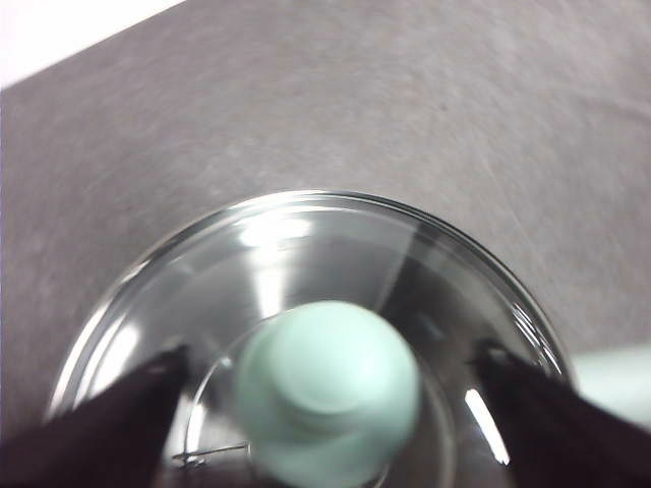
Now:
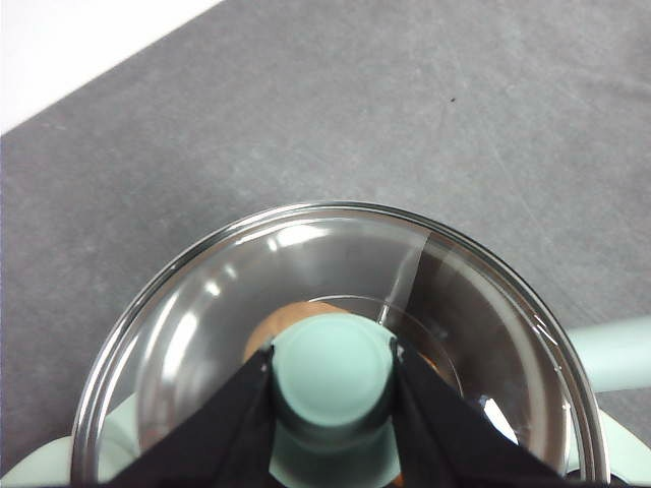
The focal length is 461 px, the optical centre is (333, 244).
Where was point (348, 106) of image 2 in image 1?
[333, 107]
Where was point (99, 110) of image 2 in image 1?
[61, 95]
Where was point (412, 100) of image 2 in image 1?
[401, 105]
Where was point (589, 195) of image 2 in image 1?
[582, 214]
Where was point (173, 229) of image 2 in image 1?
[134, 227]
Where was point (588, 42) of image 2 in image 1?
[581, 59]
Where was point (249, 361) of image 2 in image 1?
on the gripper
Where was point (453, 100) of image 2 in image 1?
[443, 108]
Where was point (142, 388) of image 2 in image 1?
hidden
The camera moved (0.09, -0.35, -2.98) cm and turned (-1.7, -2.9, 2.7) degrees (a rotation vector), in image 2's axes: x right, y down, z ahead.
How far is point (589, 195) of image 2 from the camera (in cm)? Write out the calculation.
In image 1: (582, 214)
Lens distortion: small
With the camera's turn undone = (582, 214) rotated by (1.7, 2.9, -2.7) degrees = (612, 186)
Parallax in x = 612 − 589 = 23 px
Pixels from centre = 612 − 333 = 279 px
Depth = (focal length × move right − pixels from centre × move ahead) / parallax = (461 × 0.09 − 279 × (-2.98)) / 23 = (41.49 − (-831.42)) / 23 = 872.91 / 23 = 38.0 cm
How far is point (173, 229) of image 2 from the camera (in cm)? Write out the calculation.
In image 1: (134, 227)
Lens distortion: small
With the camera's turn undone = (134, 227) rotated by (1.7, 2.9, -2.7) degrees = (160, 222)
Parallax in x = 160 − 173 = -13 px
Pixels from centre = 160 − 333 = -173 px
Depth = (focal length × move right − pixels from centre × move ahead) / parallax = (461 × 0.09 − (-173) × (-2.98)) / (-13) = (41.49 − 515.54) / (-13) = -474.05 / (-13) = 36.5 cm
